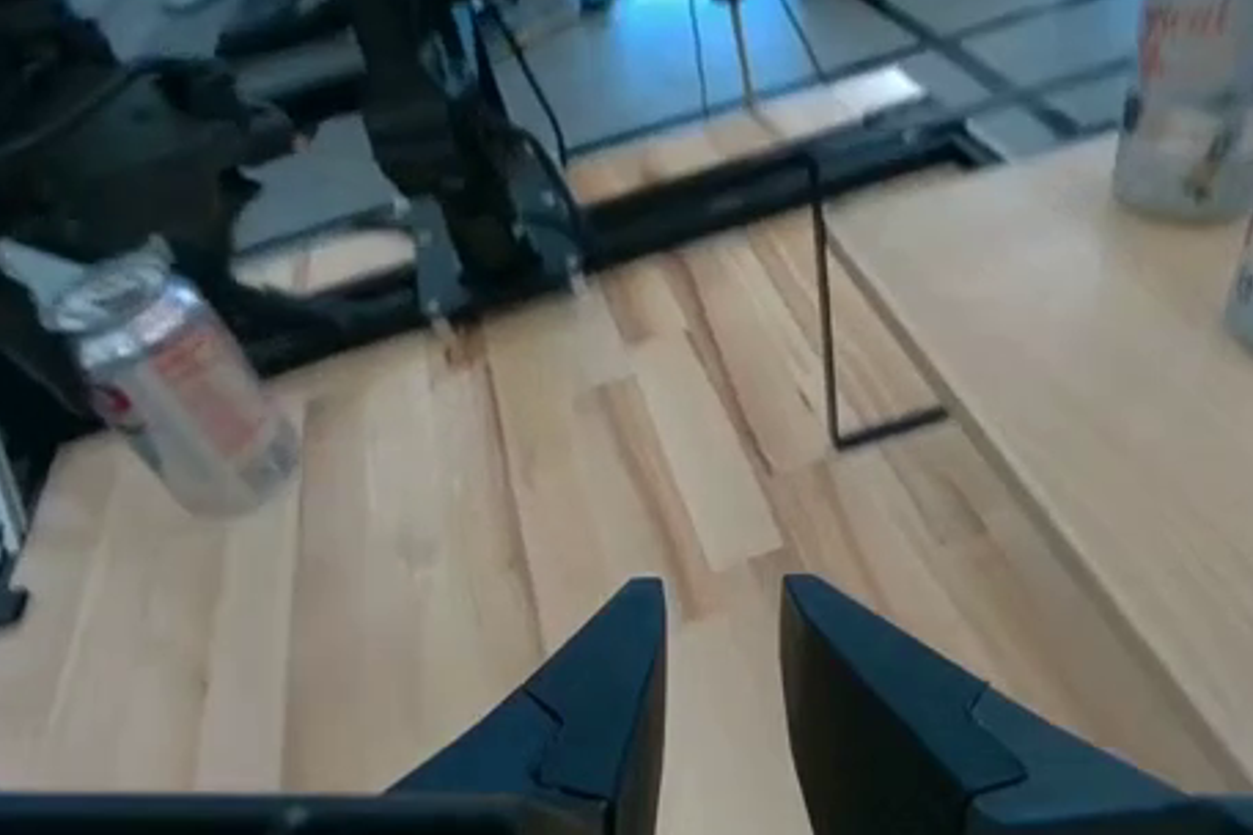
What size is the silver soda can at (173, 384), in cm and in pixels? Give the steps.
Physical span ~ 13.2 cm
Endpoints: (86, 275), (265, 498)
Apparent span = sqrt((265 - 86)**2 + (498 - 275)**2) = 286 px
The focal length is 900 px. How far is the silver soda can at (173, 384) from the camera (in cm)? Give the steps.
Depth = focal length * physical span / apparent span = 900 * 13.2 / 286 = 41.5 cm
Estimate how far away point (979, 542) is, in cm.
44.7
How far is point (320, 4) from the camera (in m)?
1.05
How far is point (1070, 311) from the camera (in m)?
0.33
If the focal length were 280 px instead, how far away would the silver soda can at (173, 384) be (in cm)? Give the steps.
Depth = focal length * physical span / apparent span = 280 * 13.2 / 286 = 12.9 cm
